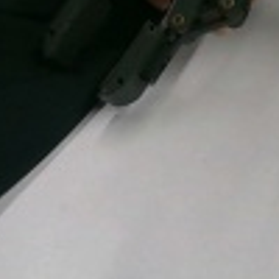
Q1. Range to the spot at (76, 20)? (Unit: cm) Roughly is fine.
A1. About 29 centimetres from the camera.

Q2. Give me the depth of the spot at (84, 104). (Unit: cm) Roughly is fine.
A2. That's 29 centimetres.

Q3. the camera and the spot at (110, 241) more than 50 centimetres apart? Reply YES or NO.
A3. NO

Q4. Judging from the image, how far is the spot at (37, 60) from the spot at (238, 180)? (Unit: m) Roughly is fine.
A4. Straight line: 0.11 metres.

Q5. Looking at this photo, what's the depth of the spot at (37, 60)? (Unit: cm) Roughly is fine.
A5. Around 29 centimetres.

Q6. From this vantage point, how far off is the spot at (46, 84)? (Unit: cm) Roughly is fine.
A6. The spot at (46, 84) sits about 28 centimetres away.

